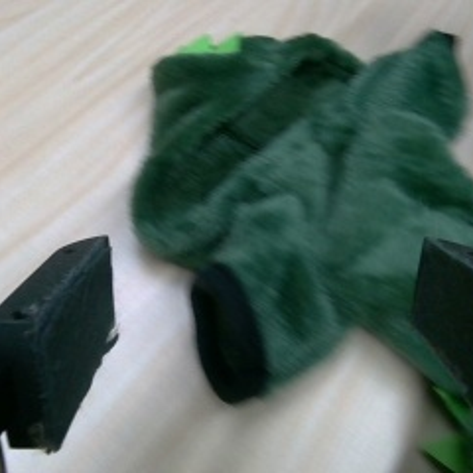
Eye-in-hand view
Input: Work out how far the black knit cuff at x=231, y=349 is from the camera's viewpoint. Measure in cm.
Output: 14.6
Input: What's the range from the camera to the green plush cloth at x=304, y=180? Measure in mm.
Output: 172
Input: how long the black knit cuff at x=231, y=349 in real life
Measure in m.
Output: 0.049
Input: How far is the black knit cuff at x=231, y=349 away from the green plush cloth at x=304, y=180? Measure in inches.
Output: 2.9
